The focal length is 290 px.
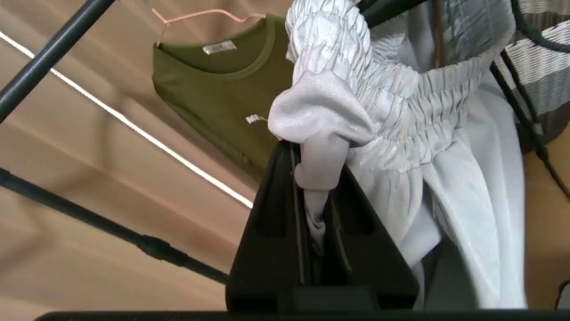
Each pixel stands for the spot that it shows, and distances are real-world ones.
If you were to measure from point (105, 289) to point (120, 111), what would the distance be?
422 millimetres

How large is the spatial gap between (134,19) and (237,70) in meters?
0.233

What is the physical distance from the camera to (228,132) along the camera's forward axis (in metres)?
0.670

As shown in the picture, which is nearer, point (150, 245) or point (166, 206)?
point (150, 245)

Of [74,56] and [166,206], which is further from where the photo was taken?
[166,206]

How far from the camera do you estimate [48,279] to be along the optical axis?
585mm

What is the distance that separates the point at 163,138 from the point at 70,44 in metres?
0.233

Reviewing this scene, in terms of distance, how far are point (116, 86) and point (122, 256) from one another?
1.363 ft

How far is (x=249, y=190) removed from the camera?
814mm

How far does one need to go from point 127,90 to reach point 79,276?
42.6 cm

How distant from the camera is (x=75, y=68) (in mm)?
485

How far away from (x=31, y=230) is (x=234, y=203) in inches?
17.14

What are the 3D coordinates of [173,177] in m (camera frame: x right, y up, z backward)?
(-0.257, -0.038, -0.682)

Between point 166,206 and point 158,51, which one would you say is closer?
point 158,51

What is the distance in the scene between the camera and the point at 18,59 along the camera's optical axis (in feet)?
1.450

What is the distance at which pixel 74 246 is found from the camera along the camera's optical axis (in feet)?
2.076

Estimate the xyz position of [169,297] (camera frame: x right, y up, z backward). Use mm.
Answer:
(-311, -375, -794)

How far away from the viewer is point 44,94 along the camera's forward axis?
480mm

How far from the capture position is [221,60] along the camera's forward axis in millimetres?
471

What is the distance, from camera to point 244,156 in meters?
0.750

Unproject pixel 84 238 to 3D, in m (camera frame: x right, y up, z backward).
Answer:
(-0.438, -0.170, -0.634)
